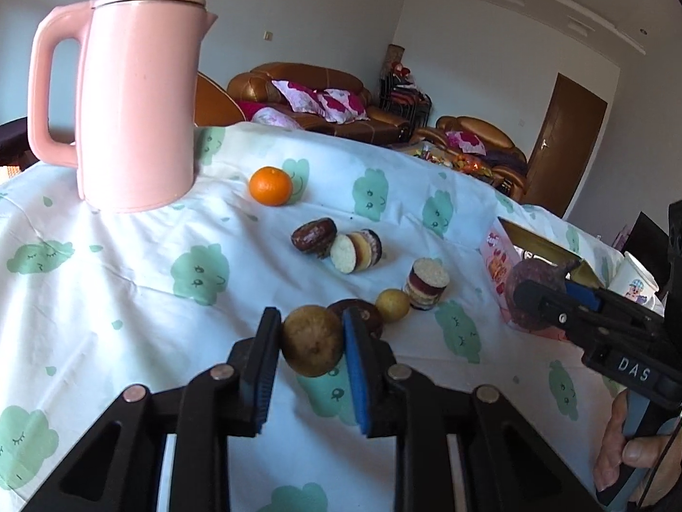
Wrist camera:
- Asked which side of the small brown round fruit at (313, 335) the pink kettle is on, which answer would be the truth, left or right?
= left
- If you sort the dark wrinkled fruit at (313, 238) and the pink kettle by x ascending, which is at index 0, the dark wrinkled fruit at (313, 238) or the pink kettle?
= the pink kettle
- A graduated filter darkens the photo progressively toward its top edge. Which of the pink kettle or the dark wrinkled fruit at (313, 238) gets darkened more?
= the pink kettle
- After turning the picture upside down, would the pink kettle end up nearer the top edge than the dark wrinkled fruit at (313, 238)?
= no
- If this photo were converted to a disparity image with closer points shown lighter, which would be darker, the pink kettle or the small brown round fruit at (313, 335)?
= the pink kettle
